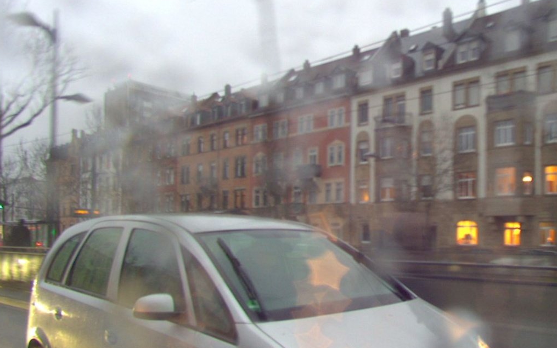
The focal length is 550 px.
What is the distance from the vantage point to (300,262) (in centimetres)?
438

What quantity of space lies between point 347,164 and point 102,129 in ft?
71.2

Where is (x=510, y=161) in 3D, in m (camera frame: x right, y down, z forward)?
(16.32, -0.96, 36.90)

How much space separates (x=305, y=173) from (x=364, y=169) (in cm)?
679

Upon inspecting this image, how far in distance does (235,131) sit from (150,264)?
201 ft

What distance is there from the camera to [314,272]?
418cm

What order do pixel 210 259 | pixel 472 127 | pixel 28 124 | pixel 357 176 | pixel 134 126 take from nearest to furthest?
pixel 210 259 < pixel 28 124 < pixel 134 126 < pixel 472 127 < pixel 357 176

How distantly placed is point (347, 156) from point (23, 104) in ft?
115

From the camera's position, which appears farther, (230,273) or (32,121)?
(32,121)

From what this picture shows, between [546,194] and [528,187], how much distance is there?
4.35 ft

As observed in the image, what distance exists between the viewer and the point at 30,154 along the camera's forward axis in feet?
147

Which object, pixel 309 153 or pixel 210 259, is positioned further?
pixel 309 153

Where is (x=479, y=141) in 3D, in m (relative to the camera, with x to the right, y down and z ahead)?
(15.20, -2.46, 40.04)

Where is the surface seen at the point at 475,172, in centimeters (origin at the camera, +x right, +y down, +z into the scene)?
(1492, -15, 3995)

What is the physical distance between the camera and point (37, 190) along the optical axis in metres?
45.0

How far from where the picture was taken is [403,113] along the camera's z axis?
50.6 meters

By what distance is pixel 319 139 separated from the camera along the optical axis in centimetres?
5388

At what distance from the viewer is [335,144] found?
5210cm

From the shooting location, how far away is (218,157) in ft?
219

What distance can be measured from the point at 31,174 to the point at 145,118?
50.1ft

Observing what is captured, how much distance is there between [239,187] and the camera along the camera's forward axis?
63097mm

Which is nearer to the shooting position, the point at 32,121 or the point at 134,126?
the point at 32,121

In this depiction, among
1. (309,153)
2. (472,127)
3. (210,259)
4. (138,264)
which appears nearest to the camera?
(138,264)
